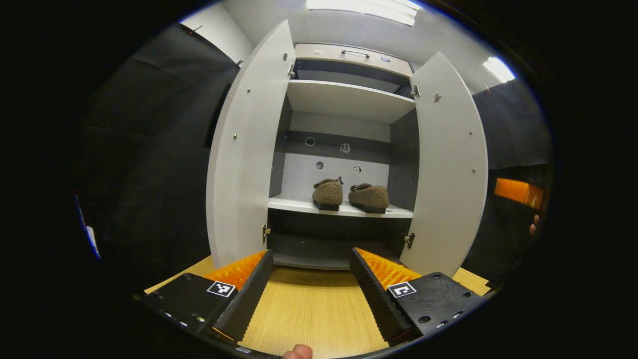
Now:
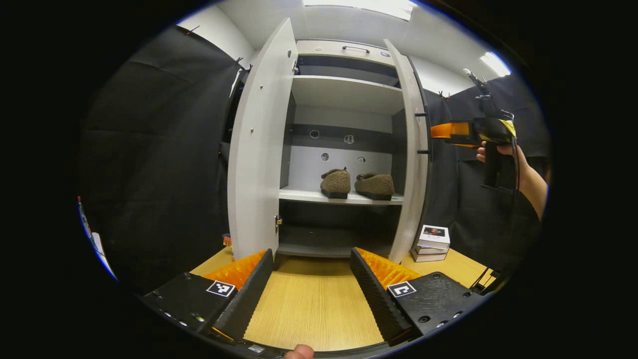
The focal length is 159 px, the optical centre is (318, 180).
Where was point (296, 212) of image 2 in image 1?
[286, 223]
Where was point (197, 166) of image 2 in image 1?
[191, 169]
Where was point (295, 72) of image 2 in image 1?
[291, 76]
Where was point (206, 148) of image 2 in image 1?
[201, 151]
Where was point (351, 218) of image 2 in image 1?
[343, 230]
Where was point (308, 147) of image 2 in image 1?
[303, 155]
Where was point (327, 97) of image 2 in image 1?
[324, 103]
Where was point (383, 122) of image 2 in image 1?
[381, 131]
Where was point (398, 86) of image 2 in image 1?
[398, 92]
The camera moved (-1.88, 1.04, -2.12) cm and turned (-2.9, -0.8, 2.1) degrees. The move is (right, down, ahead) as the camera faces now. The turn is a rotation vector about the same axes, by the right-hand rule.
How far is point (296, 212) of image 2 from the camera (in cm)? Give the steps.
In image 1: (286, 223)
Lens distortion: too large to triangulate
Estimated depth ≈ 72.8 cm
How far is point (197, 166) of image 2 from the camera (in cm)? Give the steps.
In image 1: (191, 169)
Lens distortion: too large to triangulate
Estimated depth ≈ 69.8 cm
